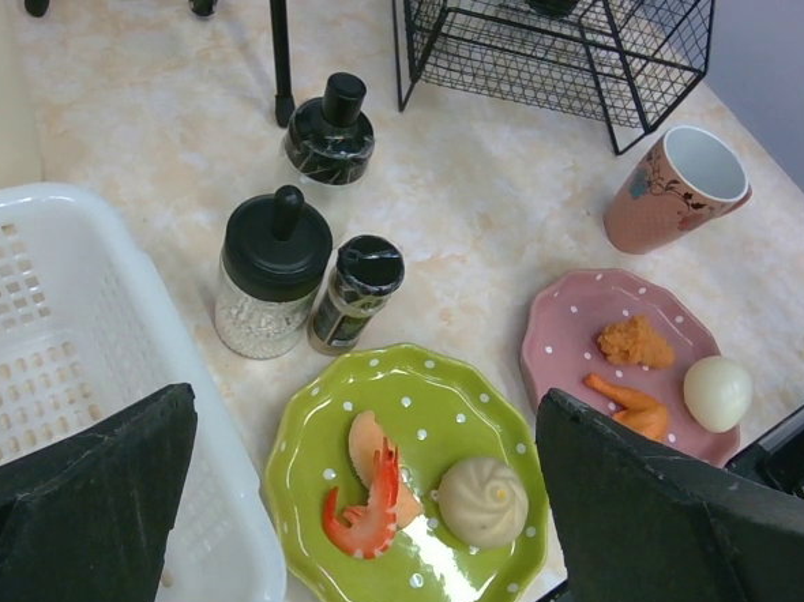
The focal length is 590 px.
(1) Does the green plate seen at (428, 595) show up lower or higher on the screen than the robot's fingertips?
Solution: Lower
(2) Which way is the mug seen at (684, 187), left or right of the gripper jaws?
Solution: Right
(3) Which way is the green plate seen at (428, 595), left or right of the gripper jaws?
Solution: Right
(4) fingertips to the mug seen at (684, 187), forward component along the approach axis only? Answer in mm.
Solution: Approx. 307 millimeters
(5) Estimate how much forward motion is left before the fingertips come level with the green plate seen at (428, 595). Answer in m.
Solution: Approx. 0.027 meters
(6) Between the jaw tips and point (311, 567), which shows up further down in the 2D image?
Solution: Point (311, 567)
